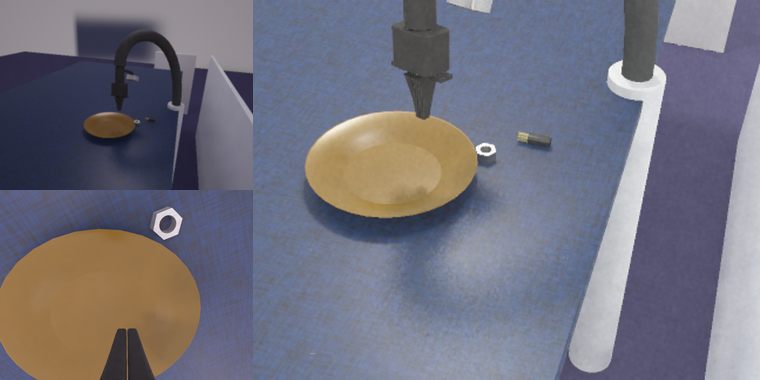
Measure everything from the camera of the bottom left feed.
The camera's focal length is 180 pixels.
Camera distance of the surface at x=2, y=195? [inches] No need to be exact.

About 6 in from the camera.

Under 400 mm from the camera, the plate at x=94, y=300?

yes

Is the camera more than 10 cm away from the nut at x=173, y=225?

yes

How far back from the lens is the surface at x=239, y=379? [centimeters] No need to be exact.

Around 33 cm.

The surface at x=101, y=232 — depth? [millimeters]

Close to 159 mm.

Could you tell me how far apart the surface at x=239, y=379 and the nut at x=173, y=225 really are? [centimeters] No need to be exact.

The distance is about 32 cm.

